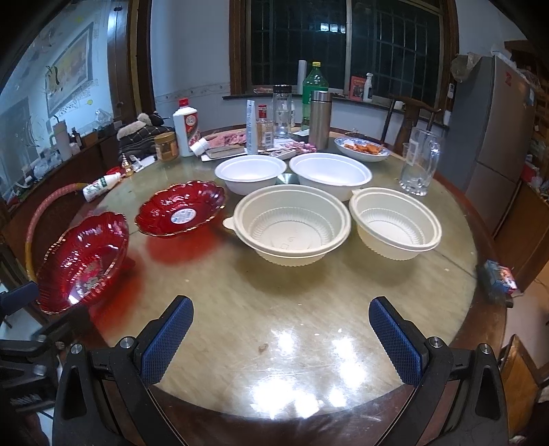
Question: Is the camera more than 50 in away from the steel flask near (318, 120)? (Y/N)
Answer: N.

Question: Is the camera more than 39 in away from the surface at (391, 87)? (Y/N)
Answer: Y.

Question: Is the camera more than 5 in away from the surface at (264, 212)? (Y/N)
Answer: Y.

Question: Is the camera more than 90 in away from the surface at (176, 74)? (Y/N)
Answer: N.

